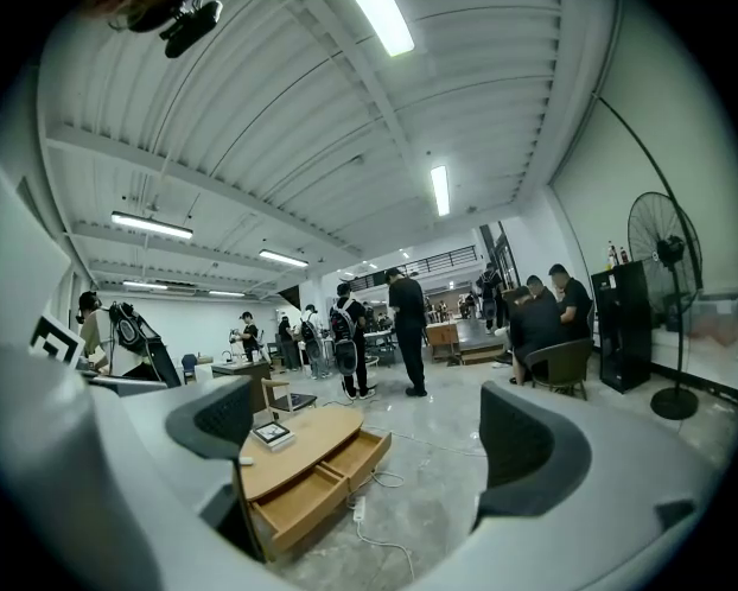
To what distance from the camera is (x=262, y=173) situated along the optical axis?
1.622 m

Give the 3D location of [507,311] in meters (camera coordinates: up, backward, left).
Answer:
(-0.346, -3.319, -2.962)

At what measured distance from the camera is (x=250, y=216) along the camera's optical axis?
2271 mm

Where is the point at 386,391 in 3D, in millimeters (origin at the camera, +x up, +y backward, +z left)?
(-1405, -2458, -258)

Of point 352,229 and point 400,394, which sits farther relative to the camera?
point 352,229

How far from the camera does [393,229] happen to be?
11.821 feet

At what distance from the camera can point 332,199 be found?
2.389 meters

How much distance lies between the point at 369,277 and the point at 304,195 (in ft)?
10.389

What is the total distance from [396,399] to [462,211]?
3.565 metres

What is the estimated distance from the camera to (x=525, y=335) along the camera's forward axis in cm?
122.9

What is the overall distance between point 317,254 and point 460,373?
12.571 ft

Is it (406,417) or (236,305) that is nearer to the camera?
(406,417)

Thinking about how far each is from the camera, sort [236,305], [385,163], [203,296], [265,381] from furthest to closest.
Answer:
[236,305], [203,296], [385,163], [265,381]

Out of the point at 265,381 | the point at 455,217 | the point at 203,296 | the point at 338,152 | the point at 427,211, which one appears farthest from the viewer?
the point at 203,296

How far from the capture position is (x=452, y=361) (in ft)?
10.276

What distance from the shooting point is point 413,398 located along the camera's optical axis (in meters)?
2.076

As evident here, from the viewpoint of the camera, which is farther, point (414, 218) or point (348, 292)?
point (414, 218)

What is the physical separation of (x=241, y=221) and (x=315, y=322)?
88.47 inches

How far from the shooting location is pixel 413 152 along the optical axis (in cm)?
175.7

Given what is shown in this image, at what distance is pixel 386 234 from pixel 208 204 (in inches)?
128.05

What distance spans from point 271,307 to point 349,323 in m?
4.362

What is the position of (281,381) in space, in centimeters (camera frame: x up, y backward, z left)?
(-70.9, -130.3, 71.2)

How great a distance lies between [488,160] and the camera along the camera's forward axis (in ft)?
6.179
